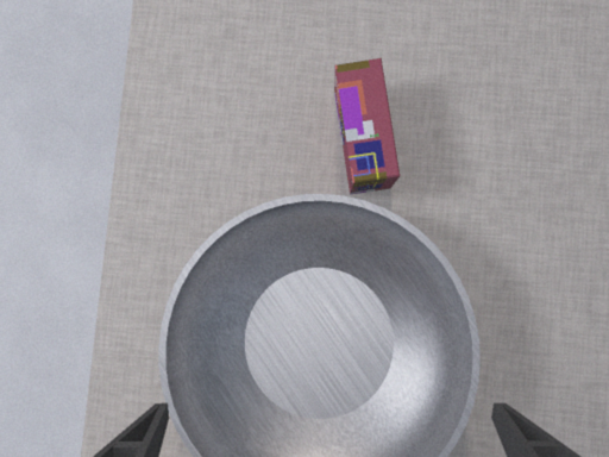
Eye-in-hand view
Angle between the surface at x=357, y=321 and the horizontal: 0°
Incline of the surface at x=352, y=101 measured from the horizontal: 0°
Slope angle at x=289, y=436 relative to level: 26°
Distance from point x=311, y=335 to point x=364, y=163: 95 millimetres
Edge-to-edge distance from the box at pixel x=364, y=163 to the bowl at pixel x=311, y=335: 7 millimetres
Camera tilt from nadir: 5°
